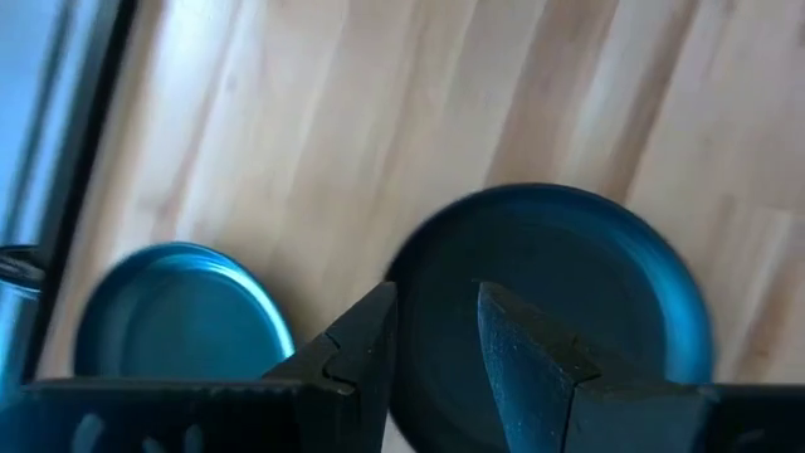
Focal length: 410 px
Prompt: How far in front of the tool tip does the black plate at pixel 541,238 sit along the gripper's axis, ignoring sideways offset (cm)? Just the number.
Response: 14.6

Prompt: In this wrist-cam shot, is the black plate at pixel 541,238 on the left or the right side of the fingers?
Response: right

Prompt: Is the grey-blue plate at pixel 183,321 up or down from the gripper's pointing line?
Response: down

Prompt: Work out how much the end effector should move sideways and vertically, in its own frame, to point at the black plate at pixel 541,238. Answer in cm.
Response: right 7.6; down 3.8

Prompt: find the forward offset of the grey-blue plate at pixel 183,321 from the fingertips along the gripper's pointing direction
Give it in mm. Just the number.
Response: 178

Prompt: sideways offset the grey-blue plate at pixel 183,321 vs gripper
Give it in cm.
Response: left 18.6

